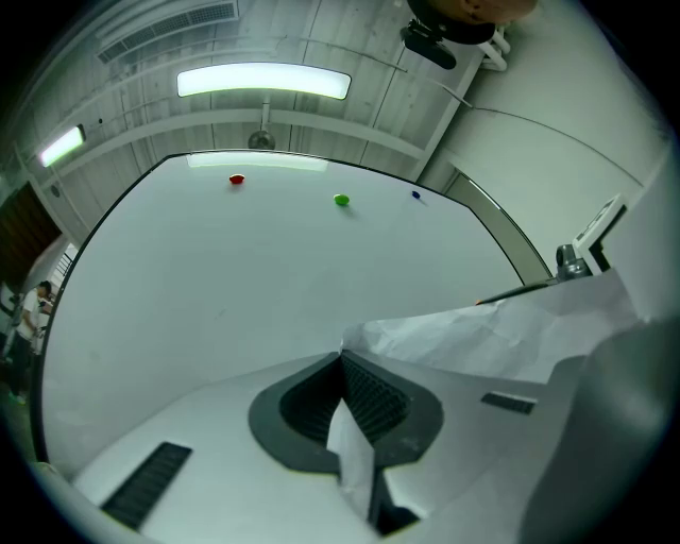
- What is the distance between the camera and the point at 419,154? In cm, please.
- Approx. 133.9 cm
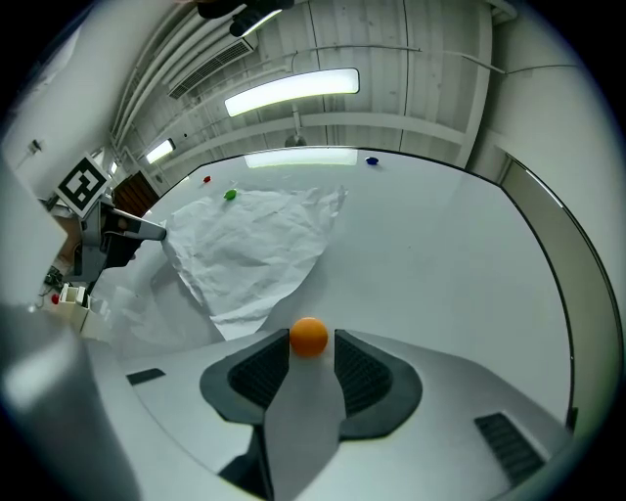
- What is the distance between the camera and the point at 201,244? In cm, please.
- Approx. 19.0 cm
